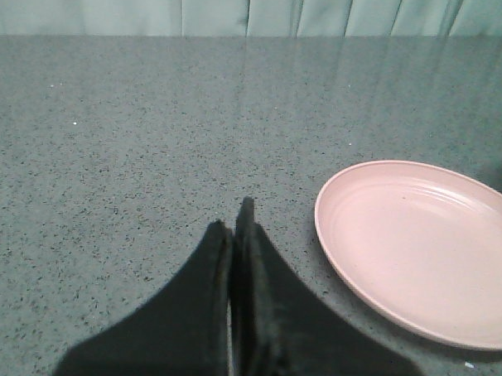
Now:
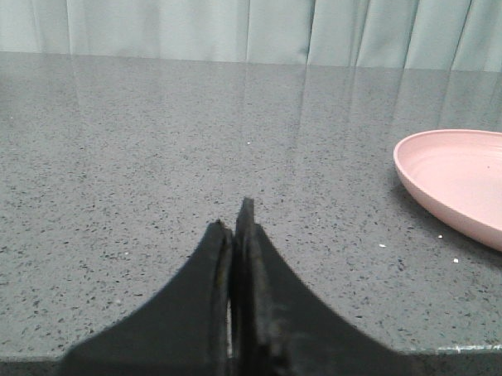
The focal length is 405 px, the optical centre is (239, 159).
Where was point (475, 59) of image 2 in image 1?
[413, 23]
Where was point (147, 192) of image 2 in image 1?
[76, 271]
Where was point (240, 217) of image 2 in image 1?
on the gripper
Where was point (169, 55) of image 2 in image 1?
[96, 31]
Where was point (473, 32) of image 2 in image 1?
out of view
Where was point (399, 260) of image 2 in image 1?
hidden
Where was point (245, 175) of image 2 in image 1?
[176, 233]
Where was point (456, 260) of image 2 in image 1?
hidden
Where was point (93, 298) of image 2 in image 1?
out of view
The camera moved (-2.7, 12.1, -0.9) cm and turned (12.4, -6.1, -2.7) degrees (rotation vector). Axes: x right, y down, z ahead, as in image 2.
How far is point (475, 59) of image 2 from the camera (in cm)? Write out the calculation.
Same point in image 1: (413, 23)
Lens distortion: small
Corrected for the turn = (413, 23) rotated by (-12.4, 6.1, 2.7) degrees = (462, 120)
Parallax in y = 120 - 59 = 61 px
Pixels from centre = 120 - 159 = -39 px
Depth = (focal length * move down - pixels from centre * move ahead) / parallax = (405 * 12.1 - (-39) * (-0.9)) / 61 = (4900.5 - 35.1) / 61 = 4865.4 / 61 = 79.8 cm
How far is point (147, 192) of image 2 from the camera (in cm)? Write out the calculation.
Same point in image 1: (76, 271)
Lens distortion: small
Corrected for the turn = (76, 271) rotated by (-12.4, 6.1, 2.7) degrees = (105, 359)
Parallax in y = 359 - 192 = 167 px
Pixels from centre = 359 - 159 = 200 px
Depth = (focal length * move down - pixels from centre * move ahead) / parallax = (405 * 12.1 - 200 * (-0.9)) / 167 = (4900.5 - (-180)) / 167 = 5080.5 / 167 = 30.4 cm
